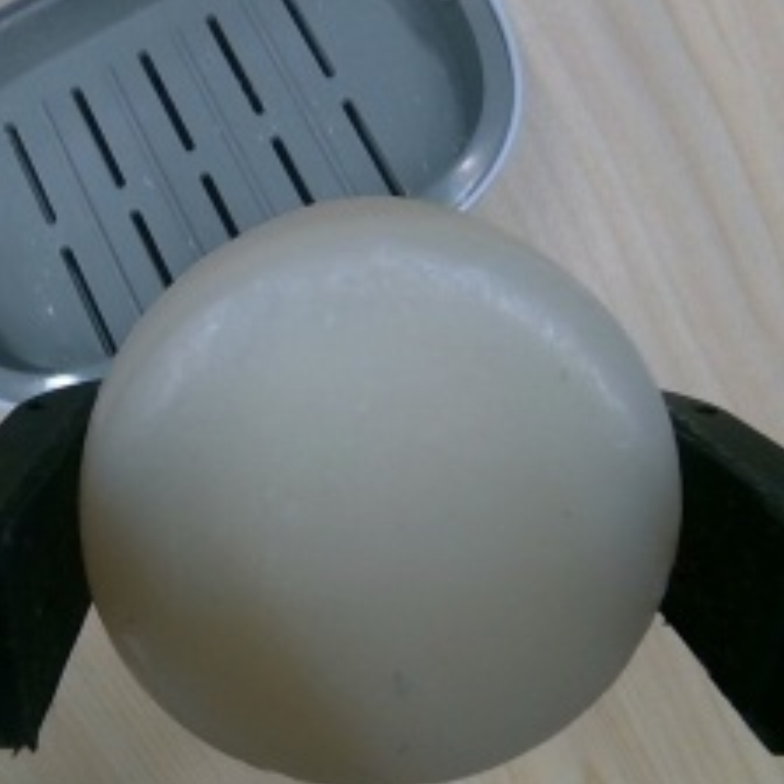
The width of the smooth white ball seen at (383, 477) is 6 centimetres.
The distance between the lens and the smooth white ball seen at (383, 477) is 7 centimetres.
